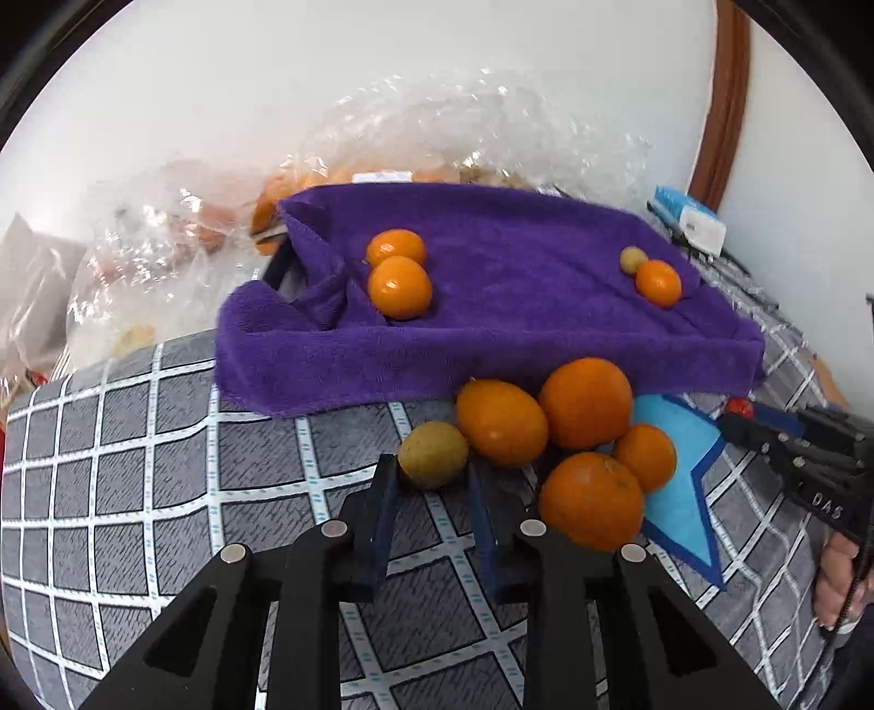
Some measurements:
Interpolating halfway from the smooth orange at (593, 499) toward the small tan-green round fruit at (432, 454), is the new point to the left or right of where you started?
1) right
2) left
2)
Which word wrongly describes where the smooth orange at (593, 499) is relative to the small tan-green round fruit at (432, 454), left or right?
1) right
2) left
2)
